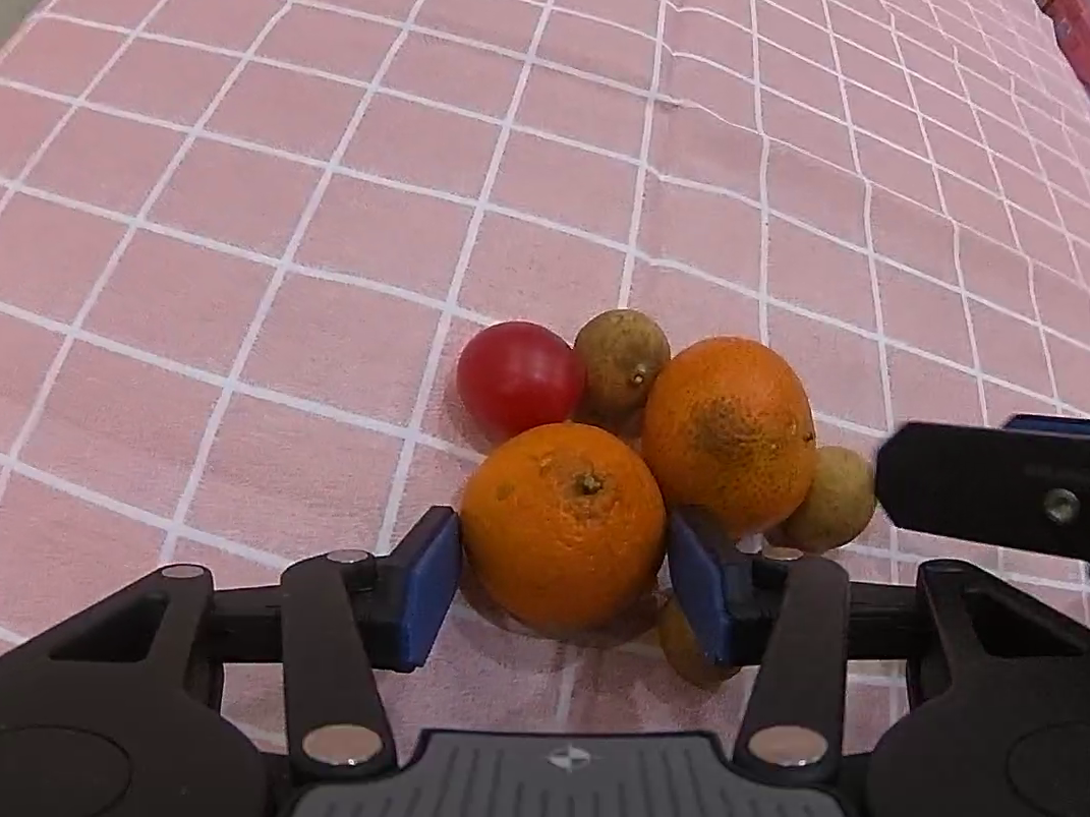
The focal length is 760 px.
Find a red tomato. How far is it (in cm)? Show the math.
Pixel: (521, 377)
Edge pixels: (459, 395), (578, 357)
Size in the image = √((578 - 459)² + (395 - 357)²) = 125 px
Physical size ≈ 2.9 cm
Distance = focal length × physical size / size in the image = 760 × 2.9 / 125 = 17.6 cm
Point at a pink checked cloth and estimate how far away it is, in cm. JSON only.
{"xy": [550, 19], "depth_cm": 28.6}
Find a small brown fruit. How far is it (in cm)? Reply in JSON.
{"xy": [838, 507], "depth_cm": 18.3}
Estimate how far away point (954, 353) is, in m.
0.256
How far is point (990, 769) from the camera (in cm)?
5.0
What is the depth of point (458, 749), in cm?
6.1
